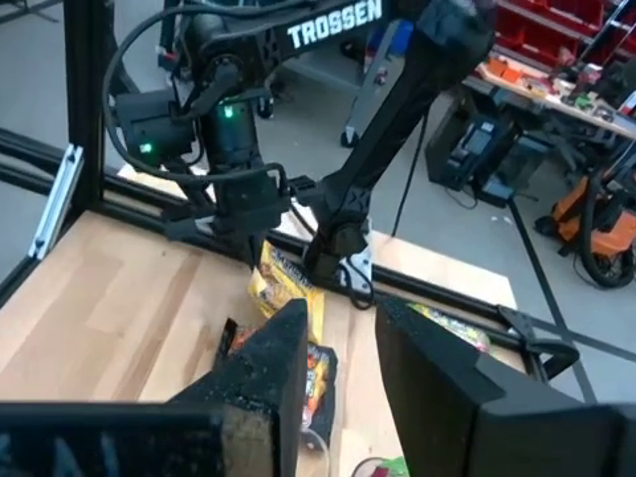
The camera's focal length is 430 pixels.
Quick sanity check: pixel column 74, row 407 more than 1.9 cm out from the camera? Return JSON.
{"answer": true}
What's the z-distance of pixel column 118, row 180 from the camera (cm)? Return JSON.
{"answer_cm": 64.6}
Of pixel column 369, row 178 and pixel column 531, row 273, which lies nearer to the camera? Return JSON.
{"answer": "pixel column 369, row 178"}
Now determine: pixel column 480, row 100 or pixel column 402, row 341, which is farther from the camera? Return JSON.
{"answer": "pixel column 480, row 100"}
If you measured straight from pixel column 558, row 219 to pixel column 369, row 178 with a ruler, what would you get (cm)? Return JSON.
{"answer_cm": 271.7}
